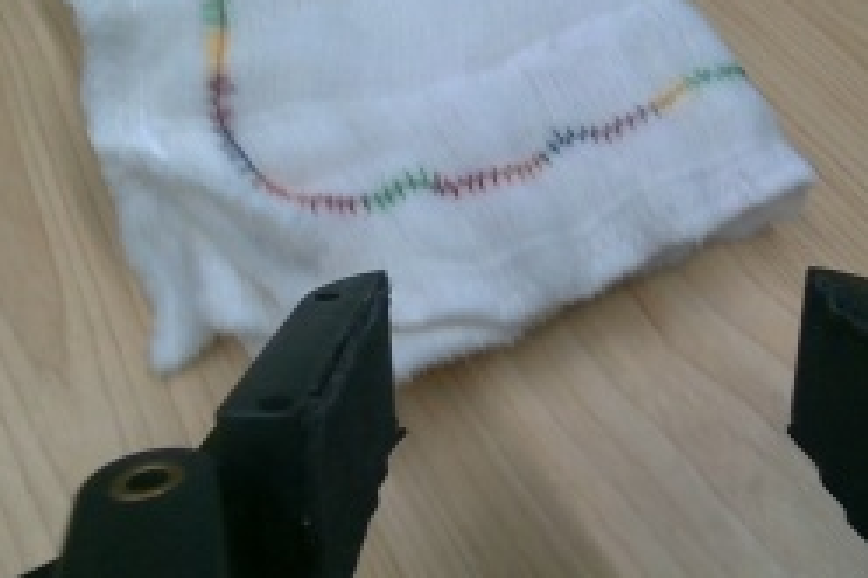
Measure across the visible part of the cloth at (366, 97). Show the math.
Real span ≈ 13.0 cm
Opposite edges: (103, 168), (694, 9)
Span in the image = √((694 - 103)² + (168 - 9)²) = 612 px
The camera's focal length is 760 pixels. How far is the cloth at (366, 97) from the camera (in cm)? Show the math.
Depth = focal length · real span / span in the image = 760 · 13.0 / 612 = 16.1 cm
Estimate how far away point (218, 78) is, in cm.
16.1
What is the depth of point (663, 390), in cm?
15.7
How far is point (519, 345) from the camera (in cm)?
15.9
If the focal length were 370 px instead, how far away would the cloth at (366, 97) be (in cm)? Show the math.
Depth = focal length · real span / span in the image = 370 · 13.0 / 612 = 7.9 cm
